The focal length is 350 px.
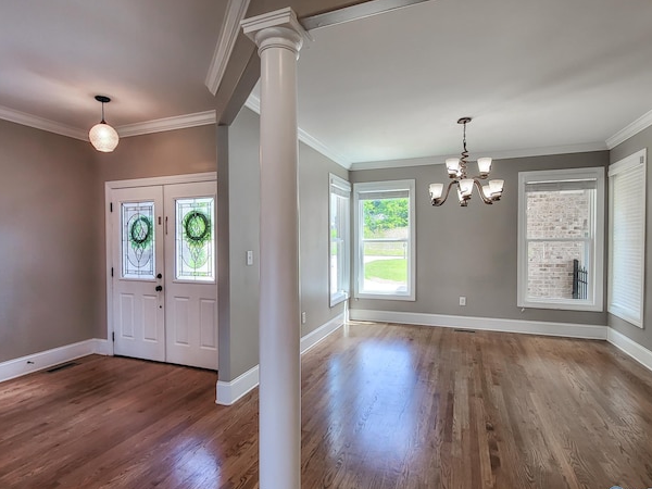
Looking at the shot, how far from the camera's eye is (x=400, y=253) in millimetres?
5814

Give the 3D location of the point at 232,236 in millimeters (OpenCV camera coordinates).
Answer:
(-826, -70, 3045)

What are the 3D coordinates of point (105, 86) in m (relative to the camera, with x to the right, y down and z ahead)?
(-1.88, -1.35, 2.98)

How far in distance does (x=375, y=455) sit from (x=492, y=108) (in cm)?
327

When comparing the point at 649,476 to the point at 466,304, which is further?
the point at 466,304

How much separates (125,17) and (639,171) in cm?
517

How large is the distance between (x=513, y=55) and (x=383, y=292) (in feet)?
13.4

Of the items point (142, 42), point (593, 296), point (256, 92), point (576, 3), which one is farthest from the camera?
point (593, 296)

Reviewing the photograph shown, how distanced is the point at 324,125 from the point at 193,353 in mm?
2957

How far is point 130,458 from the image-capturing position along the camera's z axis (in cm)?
224

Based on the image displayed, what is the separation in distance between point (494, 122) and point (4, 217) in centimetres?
527

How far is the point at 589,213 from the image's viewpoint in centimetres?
491

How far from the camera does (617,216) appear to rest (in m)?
4.53

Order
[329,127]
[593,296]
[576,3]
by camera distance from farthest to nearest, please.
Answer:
[593,296] > [329,127] > [576,3]

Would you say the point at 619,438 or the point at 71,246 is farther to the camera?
the point at 71,246

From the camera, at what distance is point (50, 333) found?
3.91 metres

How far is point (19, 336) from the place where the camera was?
11.9ft

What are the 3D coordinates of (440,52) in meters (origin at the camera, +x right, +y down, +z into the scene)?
(0.80, -1.33, 2.43)

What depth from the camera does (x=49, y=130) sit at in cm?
390

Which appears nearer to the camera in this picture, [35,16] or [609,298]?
[35,16]

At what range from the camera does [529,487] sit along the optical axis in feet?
6.38

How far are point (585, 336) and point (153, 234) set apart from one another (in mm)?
5897

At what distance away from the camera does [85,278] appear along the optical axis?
4.23 meters
